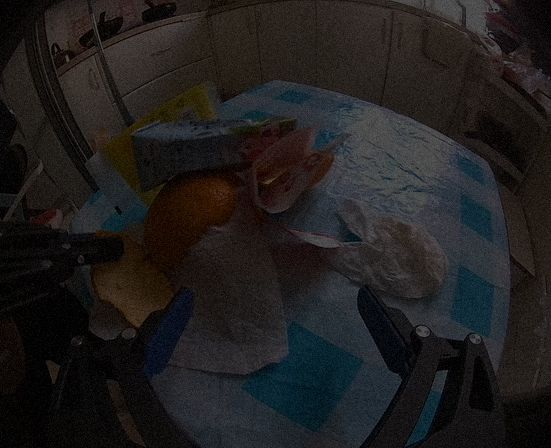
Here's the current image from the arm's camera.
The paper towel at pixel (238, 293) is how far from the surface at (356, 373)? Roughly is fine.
Roughly 90 millimeters
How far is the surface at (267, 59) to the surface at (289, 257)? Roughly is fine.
Roughly 1270 millimeters
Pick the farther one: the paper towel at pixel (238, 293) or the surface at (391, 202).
The surface at (391, 202)
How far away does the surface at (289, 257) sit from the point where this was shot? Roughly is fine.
Roughly 154 millimeters
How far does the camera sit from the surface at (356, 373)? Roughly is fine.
Roughly 102 millimeters
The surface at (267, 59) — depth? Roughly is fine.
Roughly 928 millimeters
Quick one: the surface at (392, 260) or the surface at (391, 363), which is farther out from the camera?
The surface at (392, 260)
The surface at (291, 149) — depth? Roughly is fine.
Roughly 141 millimeters
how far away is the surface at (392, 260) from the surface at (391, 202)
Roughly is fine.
Roughly 71 millimeters
